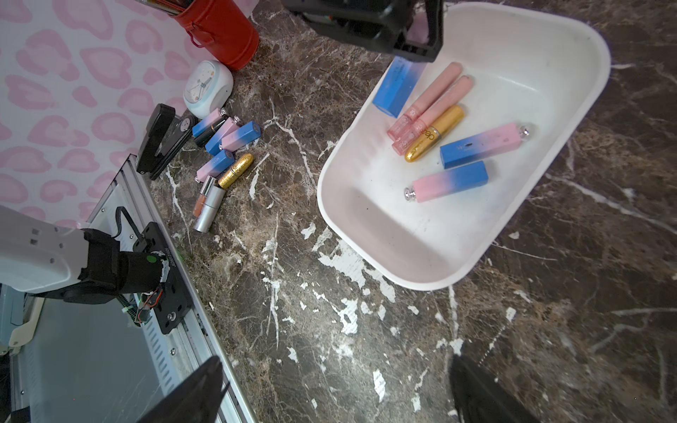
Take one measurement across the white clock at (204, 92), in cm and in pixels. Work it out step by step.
Physical span: about 10.3 cm
Edges: (191, 112), (224, 65)
Span in the image = sqrt((224 - 191)^2 + (112 - 65)^2) = 57 px
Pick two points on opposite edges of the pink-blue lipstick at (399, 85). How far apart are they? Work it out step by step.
Physical span: about 2.7 cm
Edges: (385, 78), (411, 91)
Span in the image = sqrt((411 - 385)^2 + (91 - 78)^2) = 29 px
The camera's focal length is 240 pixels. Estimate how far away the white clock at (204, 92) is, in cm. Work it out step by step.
Depth = focal length * physical span / span in the image = 240 * 10.3 / 57 = 43.4 cm
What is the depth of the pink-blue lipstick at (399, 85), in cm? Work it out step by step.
Depth = focal length * physical span / span in the image = 240 * 2.7 / 29 = 22.3 cm
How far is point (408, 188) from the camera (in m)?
0.28
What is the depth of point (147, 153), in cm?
47.0
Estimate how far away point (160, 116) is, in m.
0.44
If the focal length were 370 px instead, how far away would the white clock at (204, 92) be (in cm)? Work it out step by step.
Depth = focal length * physical span / span in the image = 370 * 10.3 / 57 = 66.9 cm
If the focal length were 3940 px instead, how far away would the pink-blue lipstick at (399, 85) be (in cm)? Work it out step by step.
Depth = focal length * physical span / span in the image = 3940 * 2.7 / 29 = 366.8 cm
